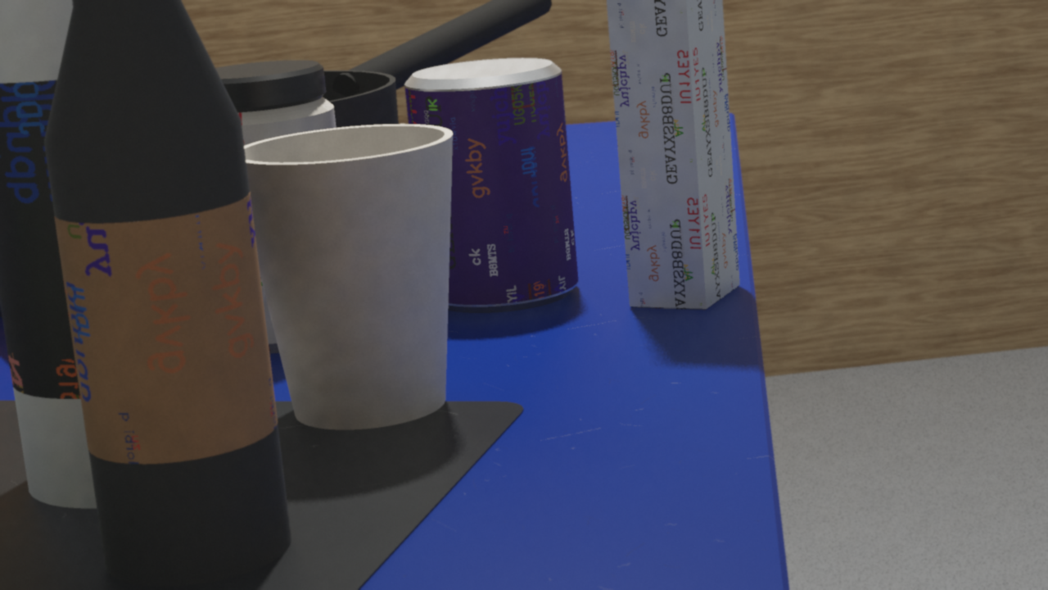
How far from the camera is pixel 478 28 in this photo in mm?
1152

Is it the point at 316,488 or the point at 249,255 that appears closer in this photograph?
the point at 249,255

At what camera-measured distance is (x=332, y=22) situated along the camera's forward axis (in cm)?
331.9

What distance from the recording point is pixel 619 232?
1067mm

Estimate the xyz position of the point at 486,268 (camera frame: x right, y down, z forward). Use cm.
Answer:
(-1.7, -1.2, 90.6)

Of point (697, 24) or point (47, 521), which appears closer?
point (47, 521)

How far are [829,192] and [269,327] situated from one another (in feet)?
8.80

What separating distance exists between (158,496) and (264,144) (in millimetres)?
214

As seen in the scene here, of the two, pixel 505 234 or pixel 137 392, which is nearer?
pixel 137 392

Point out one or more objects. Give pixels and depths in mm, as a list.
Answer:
- cup (357, 268): 728 mm

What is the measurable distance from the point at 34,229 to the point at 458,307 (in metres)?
0.29

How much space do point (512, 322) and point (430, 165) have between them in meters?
0.17

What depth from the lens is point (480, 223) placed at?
0.90 meters

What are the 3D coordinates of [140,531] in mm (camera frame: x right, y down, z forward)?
(-118, 73, 604)

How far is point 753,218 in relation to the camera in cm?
346.2

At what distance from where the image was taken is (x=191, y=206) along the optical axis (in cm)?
58.3

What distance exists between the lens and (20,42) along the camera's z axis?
0.65 m

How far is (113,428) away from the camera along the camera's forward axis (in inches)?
23.58
